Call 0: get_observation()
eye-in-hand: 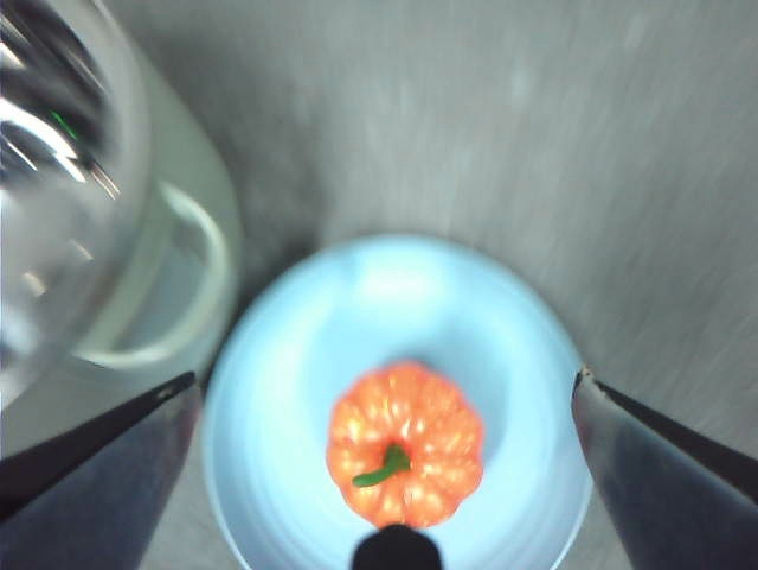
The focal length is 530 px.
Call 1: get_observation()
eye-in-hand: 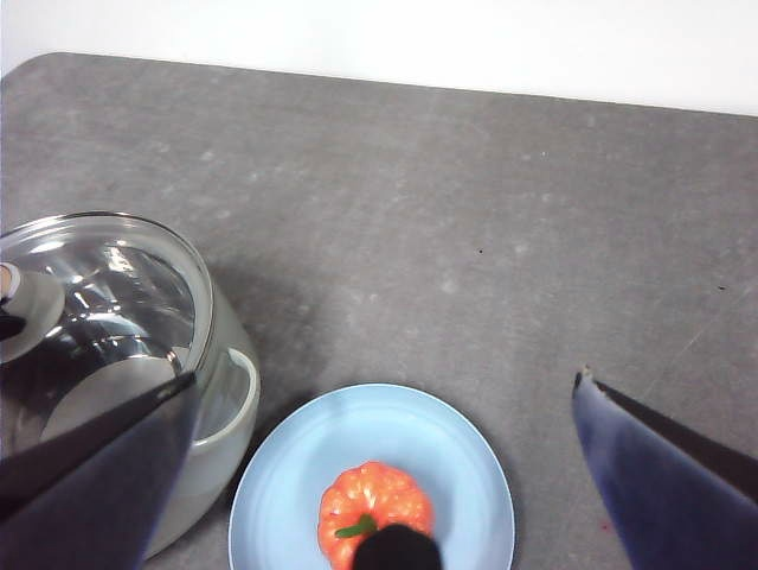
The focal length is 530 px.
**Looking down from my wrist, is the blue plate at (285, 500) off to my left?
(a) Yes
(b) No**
(a)

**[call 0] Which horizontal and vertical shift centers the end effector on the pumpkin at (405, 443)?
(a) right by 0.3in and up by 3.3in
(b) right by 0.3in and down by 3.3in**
(b)

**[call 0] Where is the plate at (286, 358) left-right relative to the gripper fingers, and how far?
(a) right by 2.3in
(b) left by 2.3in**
(b)

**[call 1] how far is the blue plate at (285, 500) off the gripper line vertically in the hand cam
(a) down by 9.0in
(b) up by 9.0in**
(a)

